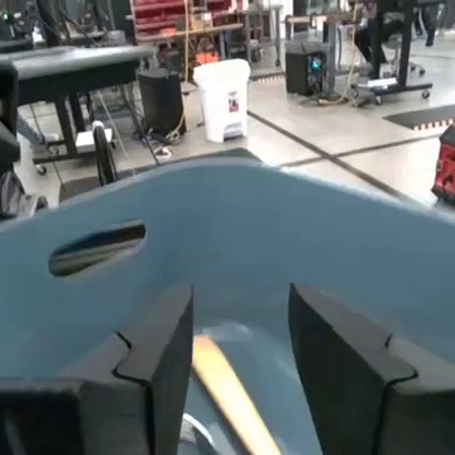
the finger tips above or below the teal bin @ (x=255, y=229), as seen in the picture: below
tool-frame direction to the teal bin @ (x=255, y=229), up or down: down
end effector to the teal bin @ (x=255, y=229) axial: 15.1 centimeters
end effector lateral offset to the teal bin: 2.3 centimeters right
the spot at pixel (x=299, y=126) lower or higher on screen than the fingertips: higher
